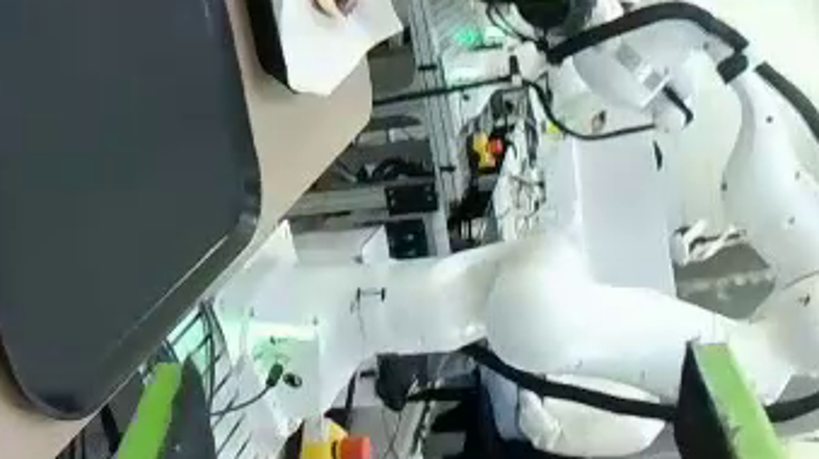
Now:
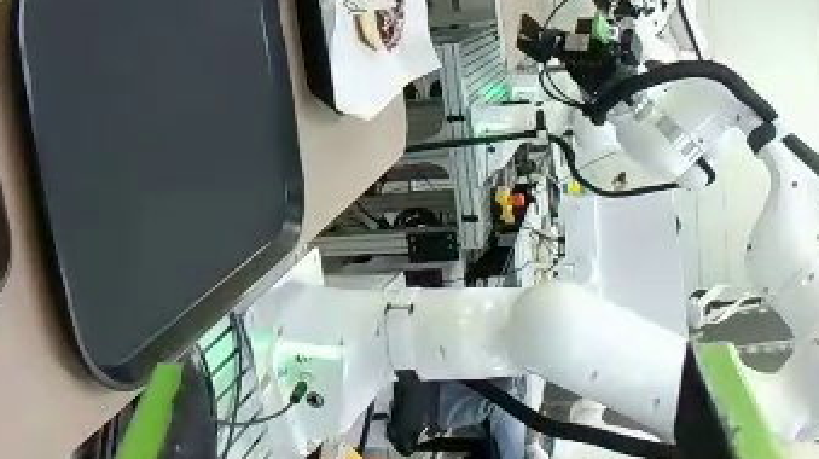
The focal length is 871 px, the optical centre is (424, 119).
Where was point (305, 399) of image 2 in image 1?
[282, 381]
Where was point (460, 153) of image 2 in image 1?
[434, 103]
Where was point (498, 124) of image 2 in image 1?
[472, 71]
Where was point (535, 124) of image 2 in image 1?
[508, 69]
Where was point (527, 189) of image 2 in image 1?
[505, 133]
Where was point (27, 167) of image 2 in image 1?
out of view
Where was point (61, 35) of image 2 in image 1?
out of view
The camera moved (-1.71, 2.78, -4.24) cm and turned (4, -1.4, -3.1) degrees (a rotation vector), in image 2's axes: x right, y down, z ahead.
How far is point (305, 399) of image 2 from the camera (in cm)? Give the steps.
Same point in image 1: (282, 381)
Lens distortion: too large to triangulate
Estimated depth ~ 107.2 cm
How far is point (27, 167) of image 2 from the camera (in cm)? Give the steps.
Same point in image 1: out of view, so can't triangulate
Estimated depth ~ 41.8 cm
